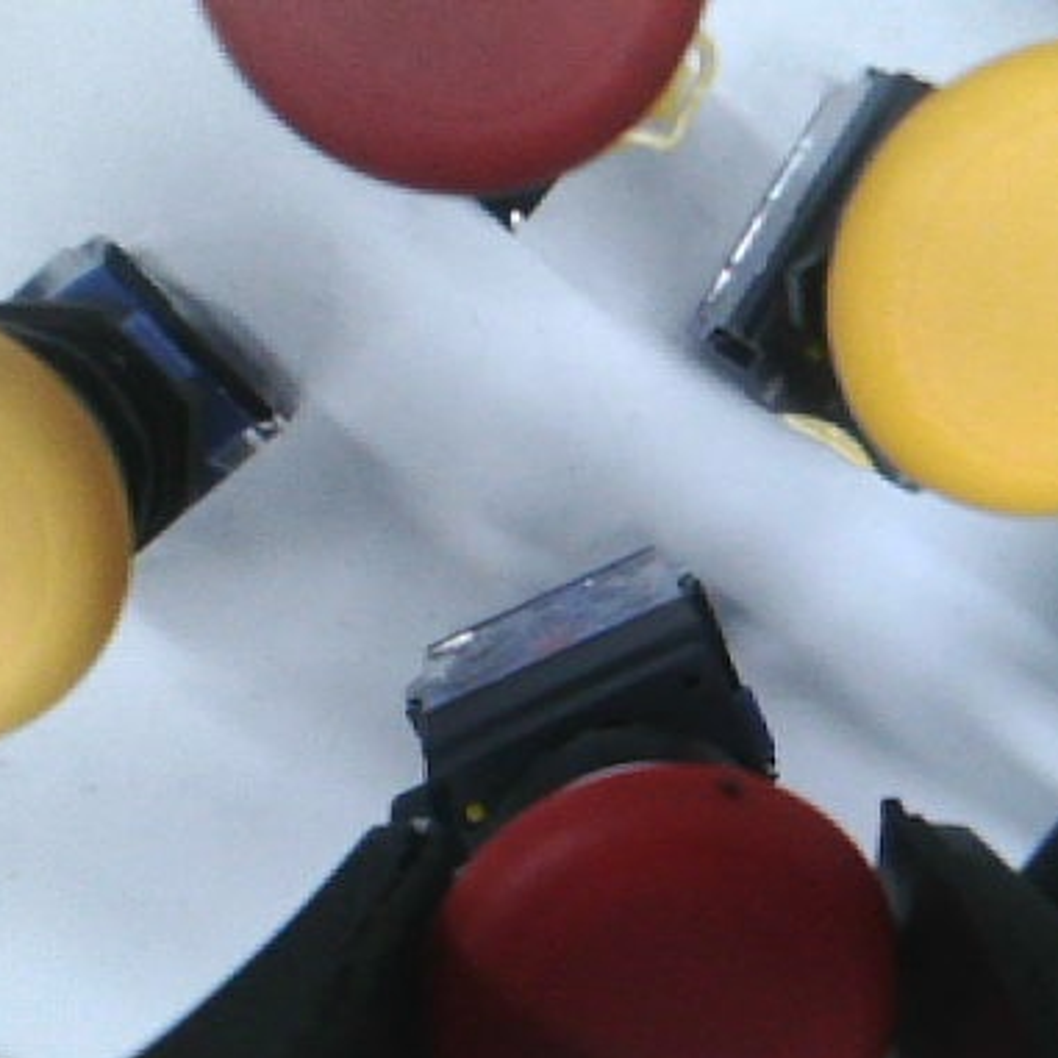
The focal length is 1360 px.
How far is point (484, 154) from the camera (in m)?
0.10
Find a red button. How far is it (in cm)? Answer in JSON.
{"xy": [665, 951], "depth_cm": 10.5}
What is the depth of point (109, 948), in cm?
19.8
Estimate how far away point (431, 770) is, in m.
0.15
